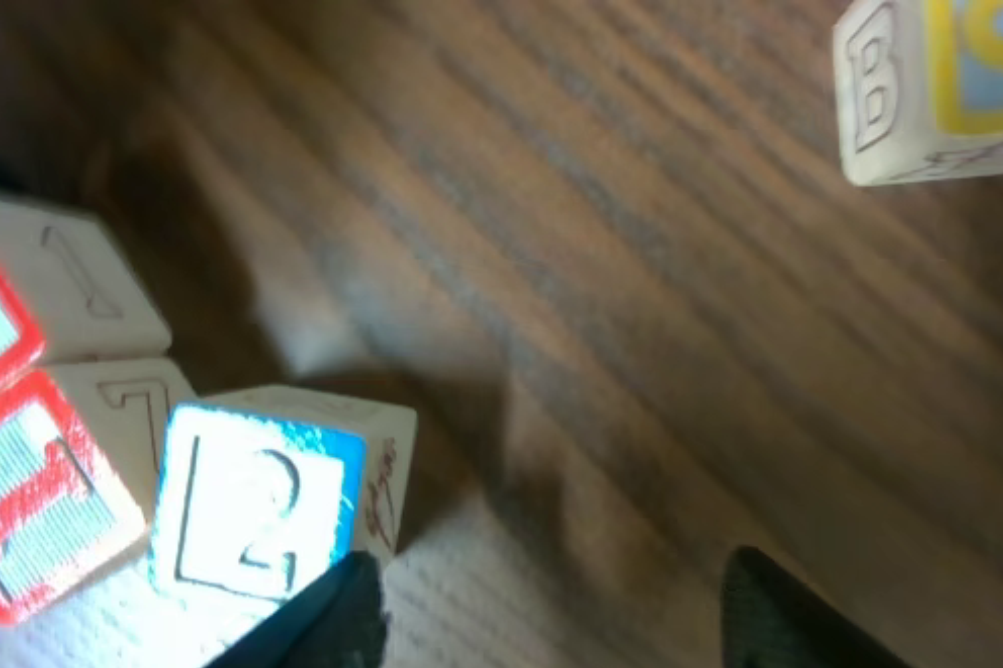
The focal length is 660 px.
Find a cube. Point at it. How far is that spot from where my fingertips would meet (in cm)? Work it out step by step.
Where the fingertips would meet: pixel (540, 602), depth ≈ 9.5 cm
Cube: pixel (29, 486), depth ≈ 9.6 cm
Ahead = object depth - fingertip depth = 9.6 - 9.5 = 0.1 cm
Right of the fingertips ≈ -7.6 cm
Down from the fingertips ≈ -1.6 cm
Total distance = √(ahead² + right² + down²) = √(0.1² + (-7.6)² + (-1.6)²) = 7.8 cm
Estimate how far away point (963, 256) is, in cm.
11.6
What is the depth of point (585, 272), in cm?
12.0
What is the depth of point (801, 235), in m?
0.117
